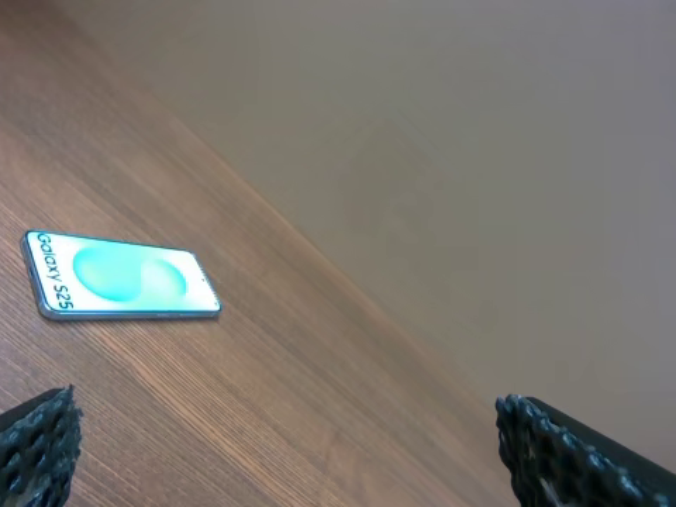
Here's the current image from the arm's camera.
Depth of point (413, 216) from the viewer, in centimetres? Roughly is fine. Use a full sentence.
The z-distance from the camera to point (413, 216) is 61 centimetres.
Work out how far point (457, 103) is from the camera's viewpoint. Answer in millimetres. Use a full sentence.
Measured from the camera, point (457, 103) is 556 millimetres away.
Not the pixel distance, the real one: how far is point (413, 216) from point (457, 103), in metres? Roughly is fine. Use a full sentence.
Going straight from point (413, 216) to point (457, 103) covers 0.15 metres.
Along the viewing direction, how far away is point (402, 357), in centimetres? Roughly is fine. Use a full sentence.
In this image, the depth of point (402, 357) is roughly 60 centimetres.
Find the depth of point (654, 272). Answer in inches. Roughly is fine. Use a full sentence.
Point (654, 272) sits 23 inches from the camera.
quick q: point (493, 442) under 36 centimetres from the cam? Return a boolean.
false
